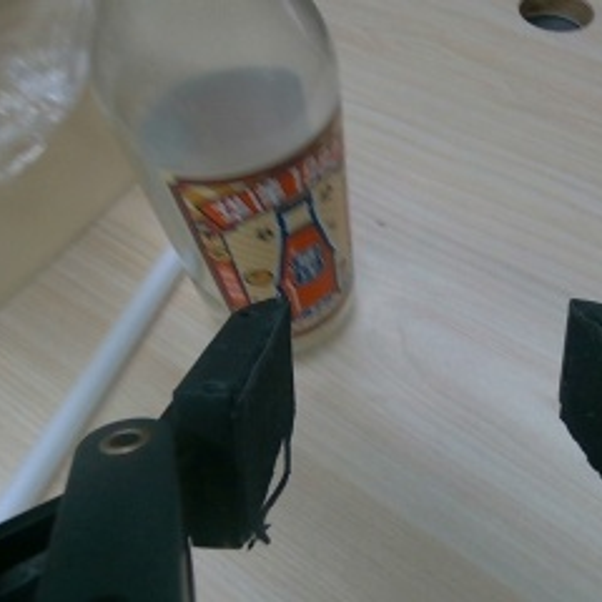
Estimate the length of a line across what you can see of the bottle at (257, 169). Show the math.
True size ≈ 5.7 cm
Edge pixels: (142, 179), (342, 163)
Size in the image = √((342 − 142)² + (179 − 163)²) = 201 px
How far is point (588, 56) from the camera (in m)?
0.33
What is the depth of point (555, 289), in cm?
24.5
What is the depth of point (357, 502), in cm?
19.9
